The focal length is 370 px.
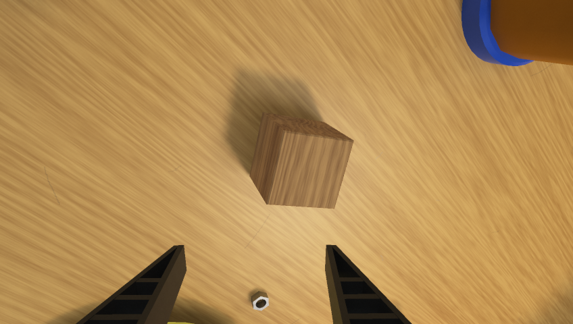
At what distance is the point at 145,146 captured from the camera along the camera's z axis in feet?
0.773

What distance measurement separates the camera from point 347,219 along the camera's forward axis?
1.011 ft

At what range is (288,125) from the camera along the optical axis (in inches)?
8.94

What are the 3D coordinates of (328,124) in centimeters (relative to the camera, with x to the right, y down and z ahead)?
(2.9, -2.6, 26.2)

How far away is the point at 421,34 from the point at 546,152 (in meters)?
0.192

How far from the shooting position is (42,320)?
255 mm

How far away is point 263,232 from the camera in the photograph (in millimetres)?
286

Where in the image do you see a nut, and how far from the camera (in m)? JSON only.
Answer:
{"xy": [261, 304], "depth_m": 0.307}

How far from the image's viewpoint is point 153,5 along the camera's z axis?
0.689 feet

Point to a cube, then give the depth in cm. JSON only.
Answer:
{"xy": [299, 161], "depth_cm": 22.1}

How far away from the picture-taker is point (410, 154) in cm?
30.5

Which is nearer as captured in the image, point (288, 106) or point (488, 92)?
point (288, 106)

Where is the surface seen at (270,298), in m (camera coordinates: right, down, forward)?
(-0.013, 0.114, 0.312)

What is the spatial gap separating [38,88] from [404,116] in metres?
0.243

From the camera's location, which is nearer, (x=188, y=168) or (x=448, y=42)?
(x=188, y=168)

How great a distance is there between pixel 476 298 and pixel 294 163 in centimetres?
30.6

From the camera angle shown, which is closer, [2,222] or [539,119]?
[2,222]

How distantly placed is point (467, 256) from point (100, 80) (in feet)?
1.169

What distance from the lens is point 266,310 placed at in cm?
31.5
